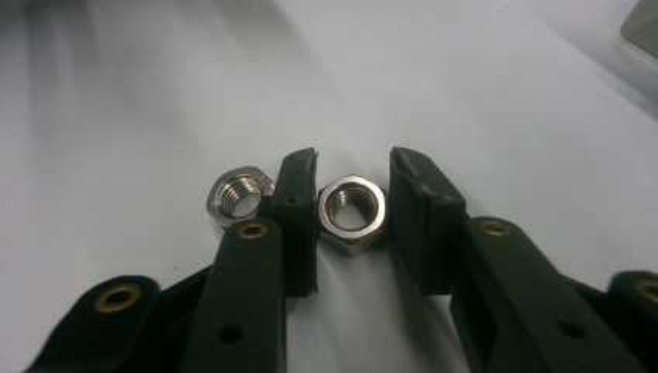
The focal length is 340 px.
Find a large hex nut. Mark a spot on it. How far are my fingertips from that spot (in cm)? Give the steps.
Where the fingertips would meet: at (355, 205), depth ≈ 11.2 cm
Large hex nut: at (349, 190), depth ≈ 9.9 cm
Ahead = object depth - fingertip depth = 9.9 - 11.2 = -1.3 cm
Right of the fingertips ≈ -0.3 cm
Down from the fingertips ≈ -0.5 cm
Distance = √(ahead² + right² + down²) = √((-1.3)² + (-0.3)² + (-0.5)²) = 1.4 cm
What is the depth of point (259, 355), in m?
0.042
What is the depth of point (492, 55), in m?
0.135
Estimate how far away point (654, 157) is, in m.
0.106
